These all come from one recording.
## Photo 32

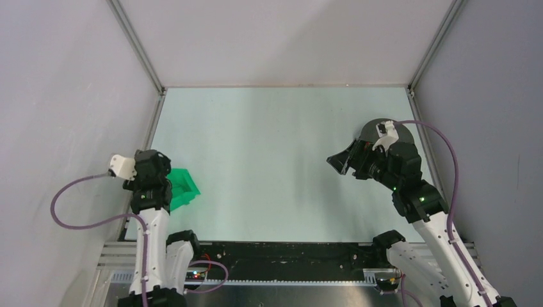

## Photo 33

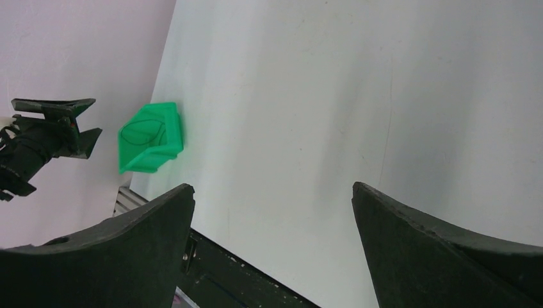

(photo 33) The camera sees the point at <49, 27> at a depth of 0.64 m.
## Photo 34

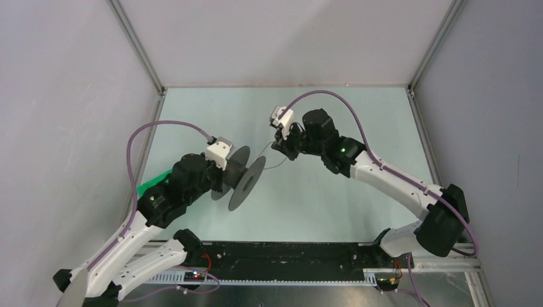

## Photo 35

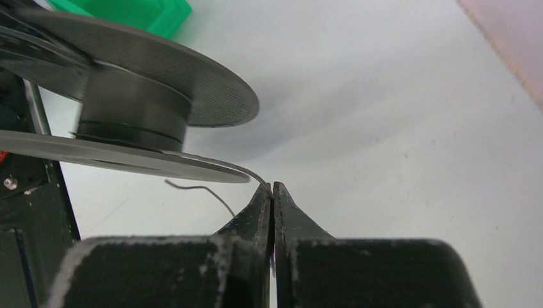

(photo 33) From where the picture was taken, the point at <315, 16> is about 0.46 m away.
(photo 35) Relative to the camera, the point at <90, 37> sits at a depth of 0.15 m.
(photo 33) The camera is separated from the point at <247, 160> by 0.51 m.
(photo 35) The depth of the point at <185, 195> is 0.38 m.
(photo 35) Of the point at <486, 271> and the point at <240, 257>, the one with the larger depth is the point at <486, 271>.
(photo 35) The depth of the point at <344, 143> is 0.41 m.
